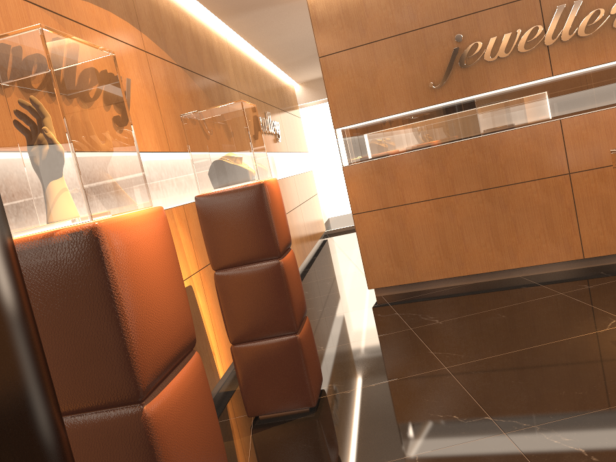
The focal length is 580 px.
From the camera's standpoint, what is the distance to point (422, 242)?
594 cm

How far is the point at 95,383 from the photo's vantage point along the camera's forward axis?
1490mm

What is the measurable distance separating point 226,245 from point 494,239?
10.5ft

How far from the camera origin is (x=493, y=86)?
5485 mm

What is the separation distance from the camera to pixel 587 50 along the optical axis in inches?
205

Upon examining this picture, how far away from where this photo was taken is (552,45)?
208 inches

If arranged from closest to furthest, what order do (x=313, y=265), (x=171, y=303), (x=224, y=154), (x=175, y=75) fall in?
(x=171, y=303), (x=224, y=154), (x=175, y=75), (x=313, y=265)

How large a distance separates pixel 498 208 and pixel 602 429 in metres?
3.18

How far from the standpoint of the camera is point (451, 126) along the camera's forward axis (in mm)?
5671

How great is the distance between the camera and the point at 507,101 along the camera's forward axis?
5.48 meters

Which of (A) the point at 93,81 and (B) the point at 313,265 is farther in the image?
(B) the point at 313,265

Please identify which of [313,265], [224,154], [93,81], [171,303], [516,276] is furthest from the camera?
[313,265]

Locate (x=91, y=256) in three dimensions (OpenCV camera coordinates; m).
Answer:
(-0.54, 0.06, 1.45)

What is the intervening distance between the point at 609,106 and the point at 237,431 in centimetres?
429

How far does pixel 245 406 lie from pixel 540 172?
11.8 ft

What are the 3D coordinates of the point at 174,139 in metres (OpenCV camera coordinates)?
(-1.03, -0.70, 4.43)

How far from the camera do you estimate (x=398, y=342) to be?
181 inches

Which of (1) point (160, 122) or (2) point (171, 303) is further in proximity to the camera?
(1) point (160, 122)

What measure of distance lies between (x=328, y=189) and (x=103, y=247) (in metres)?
11.2

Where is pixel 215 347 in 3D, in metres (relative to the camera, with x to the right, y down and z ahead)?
(-0.71, 0.89, 4.39)

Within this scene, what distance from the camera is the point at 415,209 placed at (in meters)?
5.91

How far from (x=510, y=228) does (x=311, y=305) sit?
90.8 inches

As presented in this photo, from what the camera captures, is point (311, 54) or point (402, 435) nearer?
point (402, 435)
